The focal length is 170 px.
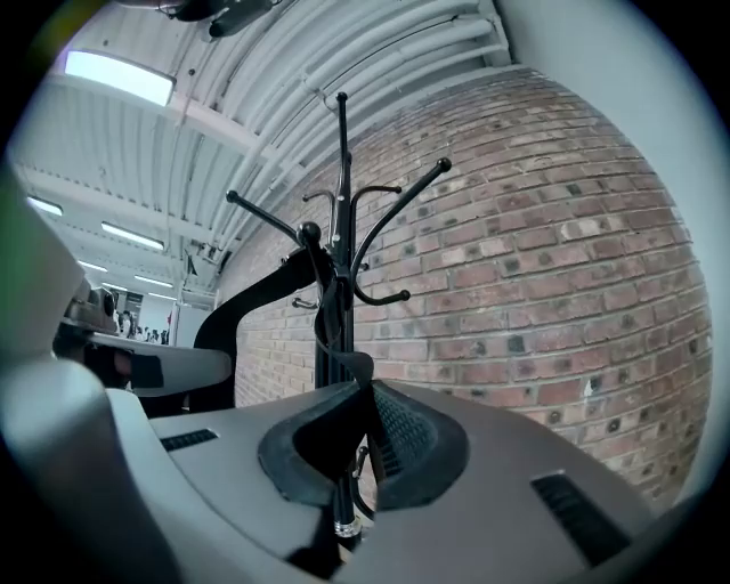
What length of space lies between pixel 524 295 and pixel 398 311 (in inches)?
12.69

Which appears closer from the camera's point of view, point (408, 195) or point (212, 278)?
point (408, 195)

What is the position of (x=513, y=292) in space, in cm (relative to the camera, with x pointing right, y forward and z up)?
(33.4, 32.5, 0.4)

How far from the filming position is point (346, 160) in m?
0.286

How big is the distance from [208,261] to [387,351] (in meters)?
3.530

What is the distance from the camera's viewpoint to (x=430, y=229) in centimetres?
48.1

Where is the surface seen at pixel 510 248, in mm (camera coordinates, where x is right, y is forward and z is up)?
(347, 343, 113)

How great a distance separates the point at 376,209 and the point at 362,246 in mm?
466

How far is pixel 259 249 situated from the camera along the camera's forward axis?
4.660ft

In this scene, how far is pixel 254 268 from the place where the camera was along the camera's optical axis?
138.1 centimetres

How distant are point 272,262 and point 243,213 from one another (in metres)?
0.923

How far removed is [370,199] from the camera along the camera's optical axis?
66.4 centimetres

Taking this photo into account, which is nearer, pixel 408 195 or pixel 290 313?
pixel 408 195

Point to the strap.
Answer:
(331, 331)

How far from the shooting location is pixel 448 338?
39.5cm

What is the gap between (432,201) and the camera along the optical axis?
0.494 m

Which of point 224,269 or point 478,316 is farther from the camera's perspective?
point 224,269

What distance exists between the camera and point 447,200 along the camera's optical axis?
18.24 inches
